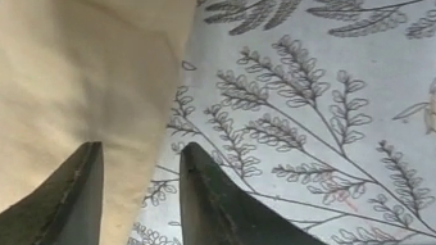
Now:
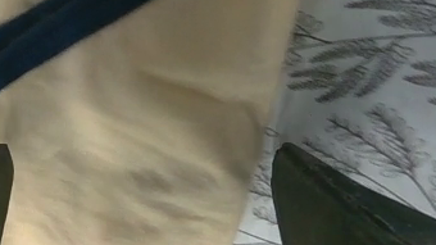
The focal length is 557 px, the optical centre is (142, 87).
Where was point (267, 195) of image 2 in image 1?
[184, 130]
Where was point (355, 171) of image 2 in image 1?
[265, 102]
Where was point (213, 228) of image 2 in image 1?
[132, 158]
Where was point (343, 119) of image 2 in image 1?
[253, 52]
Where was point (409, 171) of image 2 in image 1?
[312, 101]
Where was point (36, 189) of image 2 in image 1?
out of view
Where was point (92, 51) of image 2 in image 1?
out of view
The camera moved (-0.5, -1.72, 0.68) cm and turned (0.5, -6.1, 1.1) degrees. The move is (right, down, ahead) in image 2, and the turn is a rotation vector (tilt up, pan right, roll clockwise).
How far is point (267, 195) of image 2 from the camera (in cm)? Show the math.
In image 1: (184, 130)
Lens distortion: small
With the camera's turn undone = (184, 130) rotated by (-0.5, 6.1, -1.1) degrees = (245, 134)
Disparity in y = 134 - 195 = -61 px
Pixels from centre = 134 - 87 = 47 px
Depth = (focal length × move down - pixels from centre × move ahead) / disparity = (557 × (-1.72) - 47 × 0.68) / (-61) = (-958.04 - 31.96) / (-61) = -990 / (-61) = 16.2 cm
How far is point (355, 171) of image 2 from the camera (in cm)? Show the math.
In image 1: (265, 102)
Lens distortion: small
With the camera's turn undone = (265, 102) rotated by (-0.5, 6.1, -1.1) degrees = (329, 104)
Disparity in y = 104 - 171 = -67 px
Pixels from centre = 104 - 87 = 17 px
Depth = (focal length × move down - pixels from centre × move ahead) / disparity = (557 × (-1.72) - 17 × 0.68) / (-67) = (-958.04 - 11.56) / (-67) = -969.6 / (-67) = 14.5 cm
